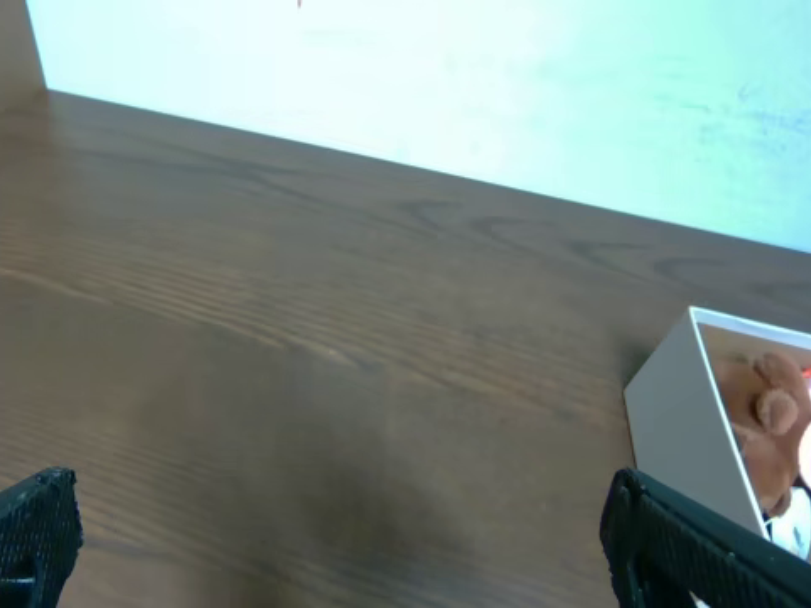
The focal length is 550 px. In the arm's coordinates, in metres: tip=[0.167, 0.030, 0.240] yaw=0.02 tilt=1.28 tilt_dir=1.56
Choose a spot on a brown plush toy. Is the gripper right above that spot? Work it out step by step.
Brown plush toy: pixel (762, 385)
Going straight down, the gripper lands: below the picture
Gap right in the picture ≈ 0.301 m
Gap up in the picture ≈ 0.179 m
Picture right, in the arm's axes = (cos(yaw), sin(yaw)) = (cos(0.02), sin(0.02)) = (1.000, 0.020)
Picture up, in the arm's axes = (-sin(yaw), cos(yaw)) = (-0.020, 1.000)
Move = gap right × picture right + gap up × picture up = 0.301 × (1.000, 0.020) + 0.179 × (-0.020, 1.000) = (0.297, 0.185) m
New position = tip + move = (0.167, 0.030) + (0.297, 0.185) = (0.464, 0.215) m
Distance to move = √(0.297² + 0.185²) = 0.350 m
Lined up (within 0.02 m)? 0.350 ≥ 0.02, so no
